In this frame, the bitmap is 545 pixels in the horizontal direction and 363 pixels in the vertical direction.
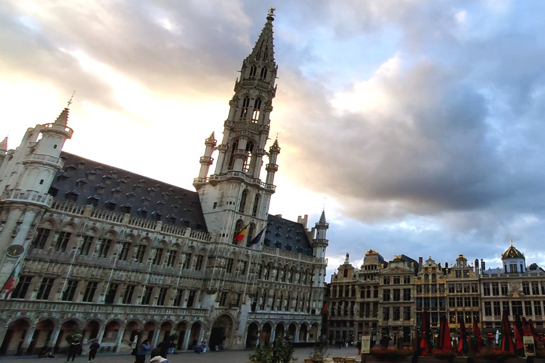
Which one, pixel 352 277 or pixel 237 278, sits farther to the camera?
pixel 352 277

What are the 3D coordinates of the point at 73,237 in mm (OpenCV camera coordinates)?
(-21658, 6102, 39281)

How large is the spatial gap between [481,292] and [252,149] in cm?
4554

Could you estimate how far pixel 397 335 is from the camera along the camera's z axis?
215ft

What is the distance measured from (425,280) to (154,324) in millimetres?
48409

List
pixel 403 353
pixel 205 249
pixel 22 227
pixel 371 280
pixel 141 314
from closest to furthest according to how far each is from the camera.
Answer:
pixel 403 353
pixel 22 227
pixel 141 314
pixel 205 249
pixel 371 280

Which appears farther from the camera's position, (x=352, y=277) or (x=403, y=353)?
(x=352, y=277)

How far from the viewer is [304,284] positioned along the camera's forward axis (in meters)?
63.7

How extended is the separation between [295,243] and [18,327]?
4385 centimetres

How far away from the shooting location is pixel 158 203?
166ft

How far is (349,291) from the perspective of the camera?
75.4 meters

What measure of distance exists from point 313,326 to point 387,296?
16857 millimetres

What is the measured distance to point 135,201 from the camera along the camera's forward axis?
157ft

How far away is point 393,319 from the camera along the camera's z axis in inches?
2657

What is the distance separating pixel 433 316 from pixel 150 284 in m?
49.0

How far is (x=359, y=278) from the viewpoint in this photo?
75000mm

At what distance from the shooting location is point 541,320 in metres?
55.0

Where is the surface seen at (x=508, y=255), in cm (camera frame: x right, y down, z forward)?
(4047, 1276, 6216)

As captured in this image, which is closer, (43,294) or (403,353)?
(403,353)

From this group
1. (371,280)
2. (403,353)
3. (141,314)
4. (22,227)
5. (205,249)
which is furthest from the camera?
(371,280)

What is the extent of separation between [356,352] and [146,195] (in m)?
36.9

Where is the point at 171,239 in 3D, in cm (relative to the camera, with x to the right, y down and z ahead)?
(-1321, 765, 4731)

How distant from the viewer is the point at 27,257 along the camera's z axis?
36.1 m
